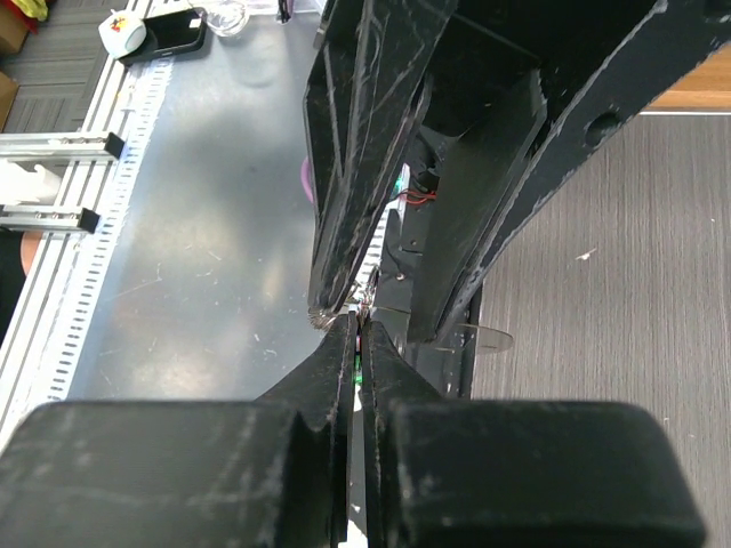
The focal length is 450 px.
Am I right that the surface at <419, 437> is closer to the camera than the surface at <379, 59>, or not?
yes
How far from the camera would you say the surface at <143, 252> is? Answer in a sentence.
The surface at <143, 252> has a depth from the camera of 575 mm.
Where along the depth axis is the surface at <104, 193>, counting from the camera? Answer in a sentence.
The depth of the surface at <104, 193> is 619 mm.
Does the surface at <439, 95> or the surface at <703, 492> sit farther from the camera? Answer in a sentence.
When the surface at <439, 95> and the surface at <703, 492> are compared by camera distance, the farther is the surface at <703, 492>.
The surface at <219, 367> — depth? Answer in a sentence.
Looking through the camera, the surface at <219, 367> is about 507 mm away.
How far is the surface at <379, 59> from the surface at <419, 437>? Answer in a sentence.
The real-world distance between the surface at <379, 59> and the surface at <419, 437> is approximately 88 mm.
